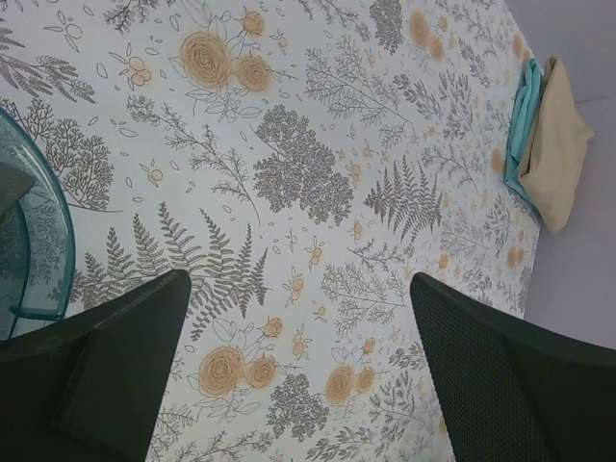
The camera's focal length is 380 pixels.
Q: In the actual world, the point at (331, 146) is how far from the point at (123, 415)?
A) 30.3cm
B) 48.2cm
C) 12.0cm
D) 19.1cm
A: A
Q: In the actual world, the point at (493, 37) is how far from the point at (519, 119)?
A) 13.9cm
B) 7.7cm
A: A
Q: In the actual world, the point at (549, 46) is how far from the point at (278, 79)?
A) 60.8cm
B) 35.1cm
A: A
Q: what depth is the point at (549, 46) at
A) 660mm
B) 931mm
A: A
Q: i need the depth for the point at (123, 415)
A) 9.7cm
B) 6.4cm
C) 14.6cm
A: A
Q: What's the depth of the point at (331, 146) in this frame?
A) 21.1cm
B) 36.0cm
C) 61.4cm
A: B
